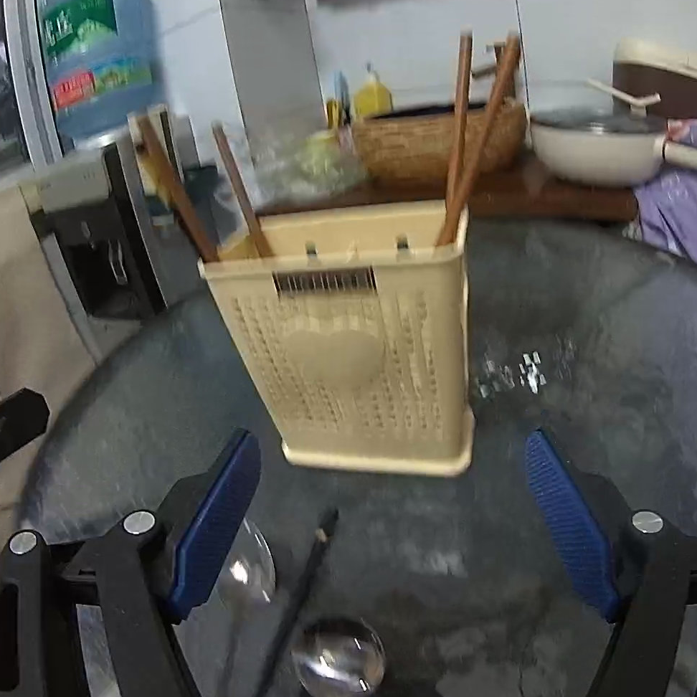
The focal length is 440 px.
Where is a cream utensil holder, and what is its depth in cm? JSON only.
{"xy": [349, 326], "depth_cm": 22.7}
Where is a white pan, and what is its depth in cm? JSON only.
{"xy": [592, 148], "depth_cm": 67.2}
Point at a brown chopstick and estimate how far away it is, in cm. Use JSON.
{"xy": [218, 132], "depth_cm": 26.8}
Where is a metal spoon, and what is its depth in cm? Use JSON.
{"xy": [338, 656], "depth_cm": 16.2}
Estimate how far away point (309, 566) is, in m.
0.227
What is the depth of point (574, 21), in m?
0.889
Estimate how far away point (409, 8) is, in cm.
99.6
